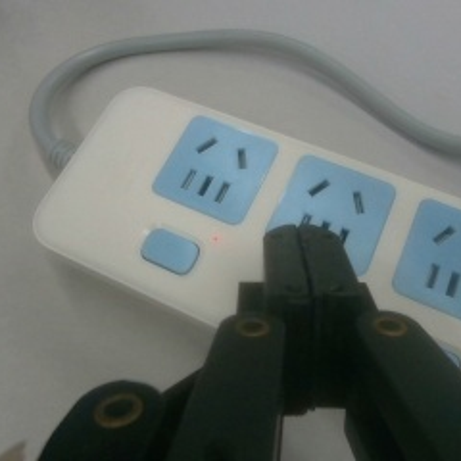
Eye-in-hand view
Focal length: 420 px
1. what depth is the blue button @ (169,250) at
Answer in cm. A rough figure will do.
13 cm
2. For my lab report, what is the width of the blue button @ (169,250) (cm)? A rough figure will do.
1 cm
